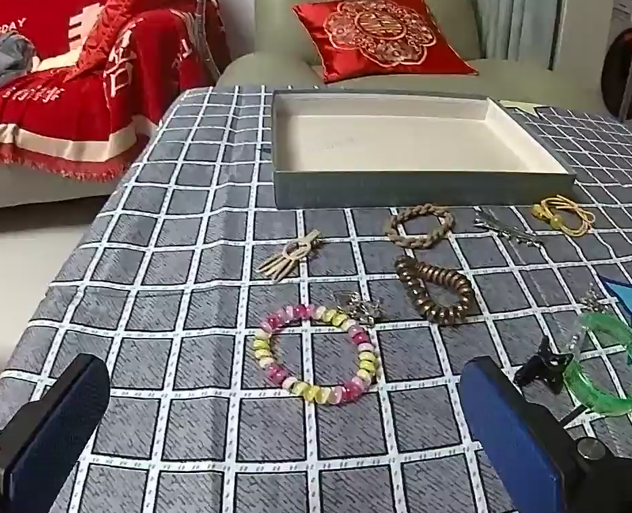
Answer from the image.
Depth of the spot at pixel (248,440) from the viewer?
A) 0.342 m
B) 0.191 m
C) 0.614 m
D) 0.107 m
B)
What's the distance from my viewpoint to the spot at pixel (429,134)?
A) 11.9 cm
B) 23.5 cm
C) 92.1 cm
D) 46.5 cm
D)
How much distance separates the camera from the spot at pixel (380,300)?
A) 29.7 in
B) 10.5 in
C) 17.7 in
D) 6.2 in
B)
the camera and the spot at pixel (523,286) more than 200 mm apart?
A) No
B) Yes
B)
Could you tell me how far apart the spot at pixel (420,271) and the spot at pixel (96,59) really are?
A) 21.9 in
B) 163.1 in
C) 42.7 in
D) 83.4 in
C)
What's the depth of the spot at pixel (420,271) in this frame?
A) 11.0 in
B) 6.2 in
A)
